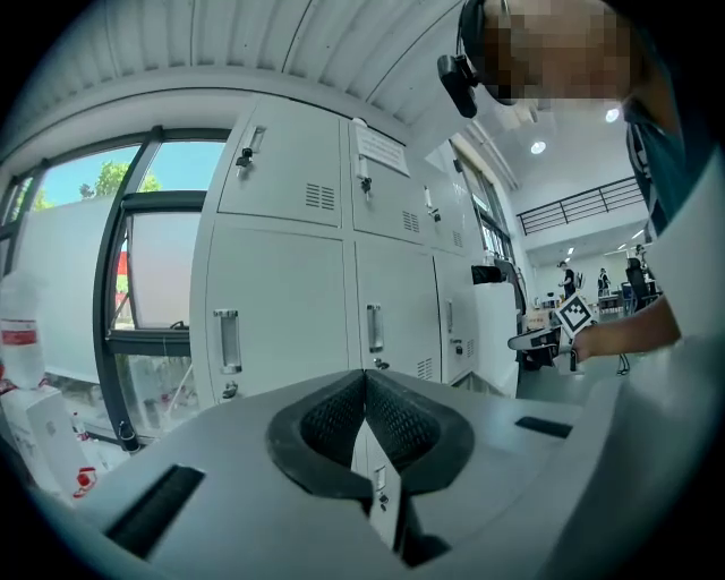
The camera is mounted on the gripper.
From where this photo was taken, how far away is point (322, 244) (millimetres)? Approx. 359 millimetres.
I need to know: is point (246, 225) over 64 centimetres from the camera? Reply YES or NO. NO.
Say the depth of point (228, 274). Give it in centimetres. Approx. 25.8 centimetres.
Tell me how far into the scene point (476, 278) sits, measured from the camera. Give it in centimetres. Approx. 73.1 centimetres.
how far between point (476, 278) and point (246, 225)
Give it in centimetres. Approx. 89.0 centimetres.
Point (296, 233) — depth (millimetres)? Approx. 332 millimetres.
